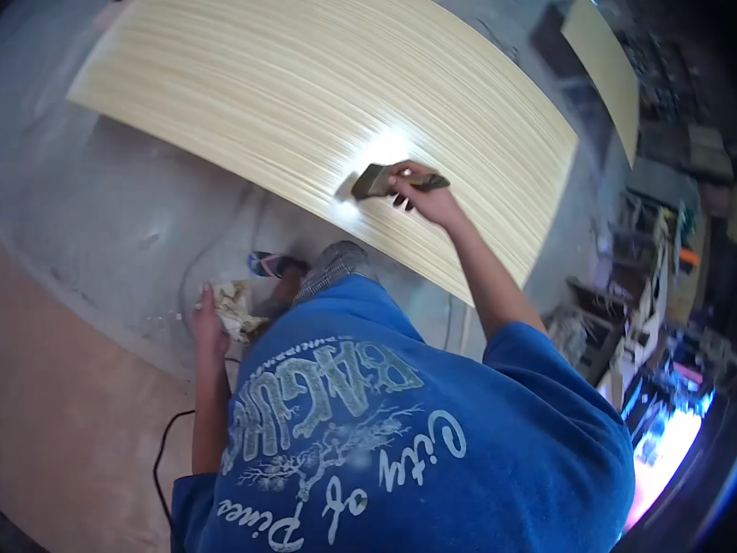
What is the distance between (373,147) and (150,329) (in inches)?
53.77

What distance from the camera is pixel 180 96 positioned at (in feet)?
1.53

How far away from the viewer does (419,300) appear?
1.56 m

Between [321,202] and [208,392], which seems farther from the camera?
[321,202]

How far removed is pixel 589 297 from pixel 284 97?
2.48 m

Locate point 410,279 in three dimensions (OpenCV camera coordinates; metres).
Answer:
(0.228, 0.017, 1.518)

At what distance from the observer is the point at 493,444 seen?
159 millimetres

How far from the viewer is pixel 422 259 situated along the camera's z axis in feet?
2.31

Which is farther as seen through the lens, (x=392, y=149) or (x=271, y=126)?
(x=392, y=149)

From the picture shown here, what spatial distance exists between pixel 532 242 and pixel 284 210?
1.05 metres

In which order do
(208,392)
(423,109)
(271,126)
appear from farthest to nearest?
(423,109) > (271,126) > (208,392)

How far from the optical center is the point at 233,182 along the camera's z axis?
4.019 ft

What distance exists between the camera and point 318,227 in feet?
4.26

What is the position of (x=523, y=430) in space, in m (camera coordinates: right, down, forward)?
(0.118, 0.113, 0.165)

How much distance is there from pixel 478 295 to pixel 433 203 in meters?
0.15

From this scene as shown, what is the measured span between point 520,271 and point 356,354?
2.381 feet

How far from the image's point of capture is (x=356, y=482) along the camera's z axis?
0.16 m

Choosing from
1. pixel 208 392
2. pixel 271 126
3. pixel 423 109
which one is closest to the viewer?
pixel 208 392

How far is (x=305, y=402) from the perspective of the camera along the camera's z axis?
23.9 cm

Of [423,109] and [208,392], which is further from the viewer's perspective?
[423,109]

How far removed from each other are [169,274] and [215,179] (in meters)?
0.54

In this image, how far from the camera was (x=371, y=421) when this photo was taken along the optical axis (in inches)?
8.03

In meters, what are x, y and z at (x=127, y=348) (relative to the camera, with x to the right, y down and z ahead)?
(-1.300, 0.391, 1.077)
